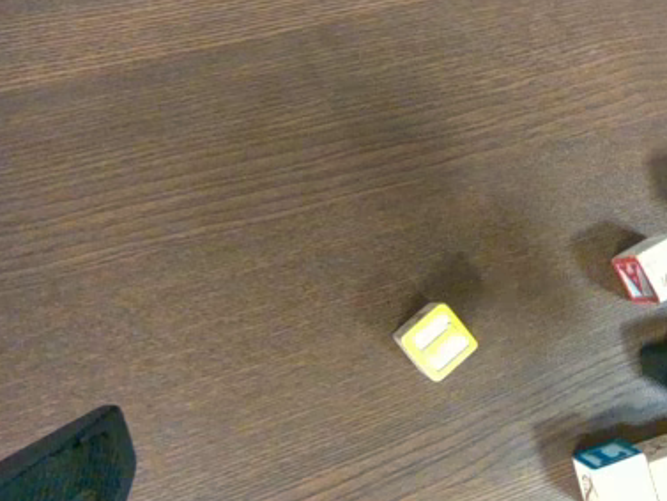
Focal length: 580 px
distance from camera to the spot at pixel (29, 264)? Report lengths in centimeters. Depth: 31.9 centimeters.
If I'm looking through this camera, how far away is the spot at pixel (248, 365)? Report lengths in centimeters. That's 31.7 centimeters.
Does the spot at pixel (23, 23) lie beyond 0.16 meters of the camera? Yes.
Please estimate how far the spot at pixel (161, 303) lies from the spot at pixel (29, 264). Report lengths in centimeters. Straight line: 6.9 centimeters.
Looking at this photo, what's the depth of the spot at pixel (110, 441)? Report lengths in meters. 0.095 meters.
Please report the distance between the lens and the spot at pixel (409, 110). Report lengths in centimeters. Roughly 33.2 centimeters from the viewpoint.
